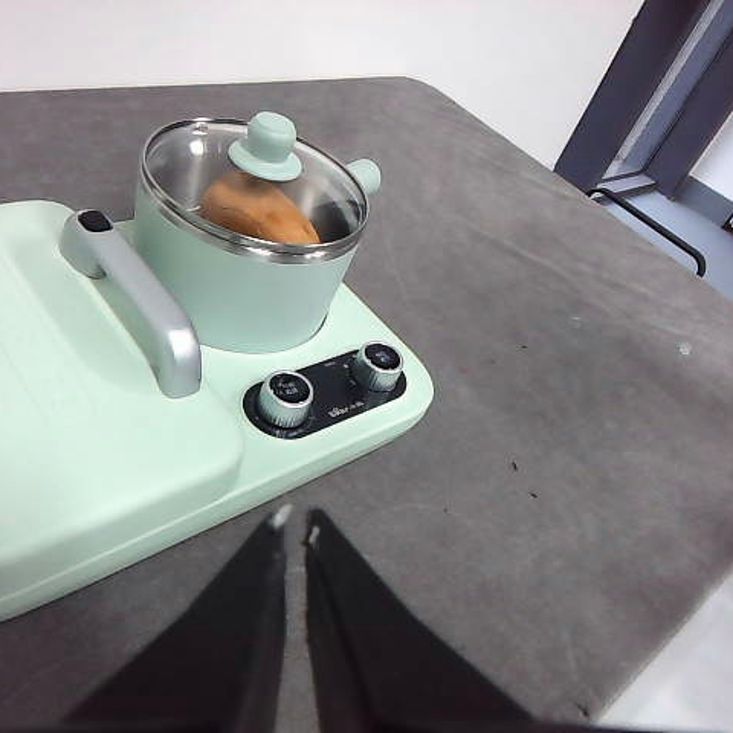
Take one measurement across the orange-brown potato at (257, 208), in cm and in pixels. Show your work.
Physical size ≈ 7.9 cm
Edge pixels: (207, 189), (315, 231)
Size in pixels = √((315 - 207)² + (231 - 189)²) = 116 px
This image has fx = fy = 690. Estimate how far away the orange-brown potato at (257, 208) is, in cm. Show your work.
Depth = focal length · physical size / size in pixels = 690 · 7.9 / 116 = 47.0 cm
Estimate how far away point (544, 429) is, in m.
0.595
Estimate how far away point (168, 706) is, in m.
0.070
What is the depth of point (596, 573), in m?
0.498
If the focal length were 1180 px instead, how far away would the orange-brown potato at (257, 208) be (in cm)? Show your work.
Depth = focal length · physical size / size in pixels = 1180 · 7.9 / 116 = 80.4 cm
